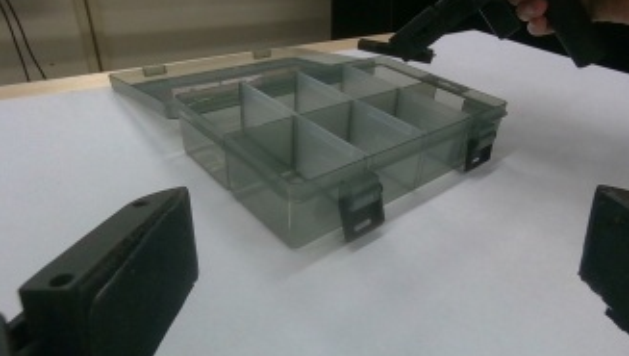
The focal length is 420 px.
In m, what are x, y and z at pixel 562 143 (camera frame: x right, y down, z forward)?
(0.212, -0.030, 0.340)

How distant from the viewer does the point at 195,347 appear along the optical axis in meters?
0.166

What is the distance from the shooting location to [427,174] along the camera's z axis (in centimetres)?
26.5

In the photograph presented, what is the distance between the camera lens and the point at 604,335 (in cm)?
17.6

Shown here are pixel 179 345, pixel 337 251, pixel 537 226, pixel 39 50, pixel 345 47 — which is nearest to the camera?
pixel 179 345

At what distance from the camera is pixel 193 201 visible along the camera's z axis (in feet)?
0.803

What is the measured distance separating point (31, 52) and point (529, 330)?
152.0 cm

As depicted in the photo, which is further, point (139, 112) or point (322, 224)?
point (139, 112)

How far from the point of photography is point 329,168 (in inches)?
9.58

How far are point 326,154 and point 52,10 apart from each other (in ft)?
4.494

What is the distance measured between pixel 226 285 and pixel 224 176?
7.6 centimetres

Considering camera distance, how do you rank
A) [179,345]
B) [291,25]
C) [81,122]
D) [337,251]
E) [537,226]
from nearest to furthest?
[179,345], [337,251], [537,226], [81,122], [291,25]

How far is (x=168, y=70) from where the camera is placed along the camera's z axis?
1.343ft

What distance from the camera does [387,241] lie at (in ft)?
0.734

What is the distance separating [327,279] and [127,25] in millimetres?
1479

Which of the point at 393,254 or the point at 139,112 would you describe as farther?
the point at 139,112

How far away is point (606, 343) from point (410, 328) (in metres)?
0.087

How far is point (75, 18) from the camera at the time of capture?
131.8 centimetres

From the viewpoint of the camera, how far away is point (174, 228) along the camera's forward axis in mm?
86

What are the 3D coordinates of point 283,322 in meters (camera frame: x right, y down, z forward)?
(-0.013, 0.061, 0.177)

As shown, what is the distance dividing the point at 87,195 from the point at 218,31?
59.76 inches

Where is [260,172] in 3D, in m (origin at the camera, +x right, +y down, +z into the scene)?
(-0.026, -0.003, 0.205)

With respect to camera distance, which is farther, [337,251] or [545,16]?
[545,16]
